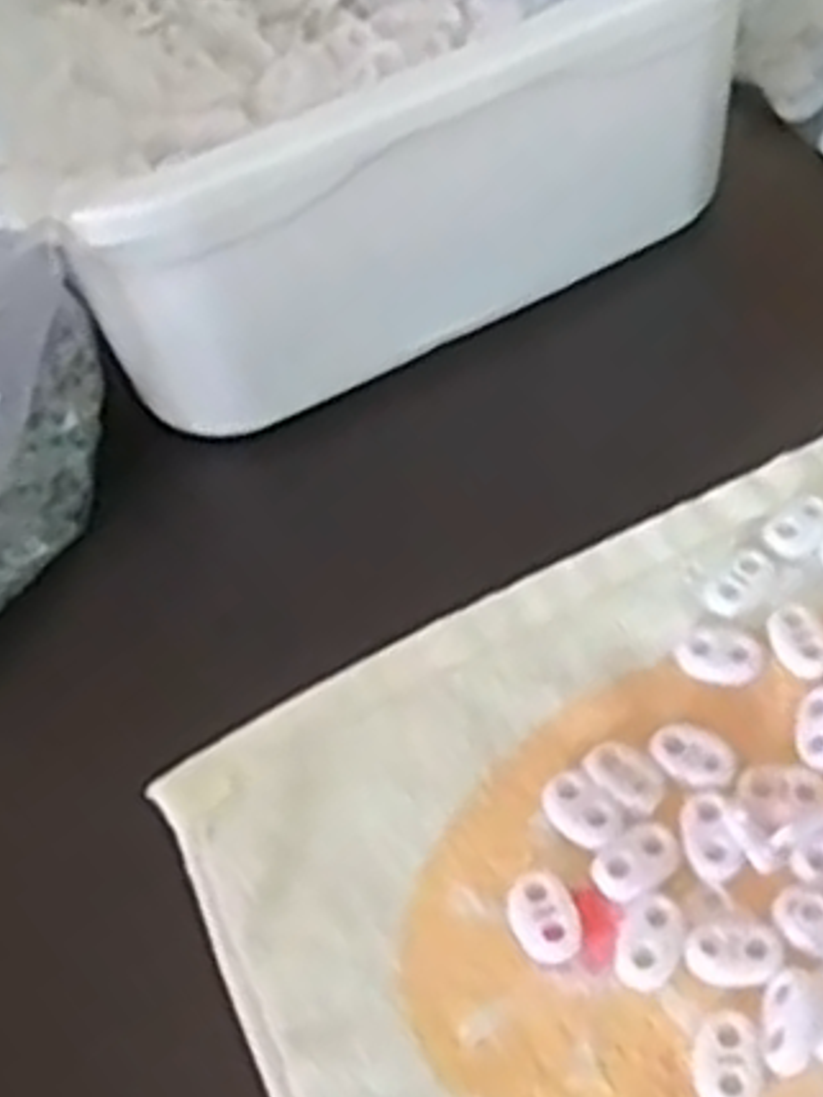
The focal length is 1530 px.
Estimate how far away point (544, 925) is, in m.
0.364
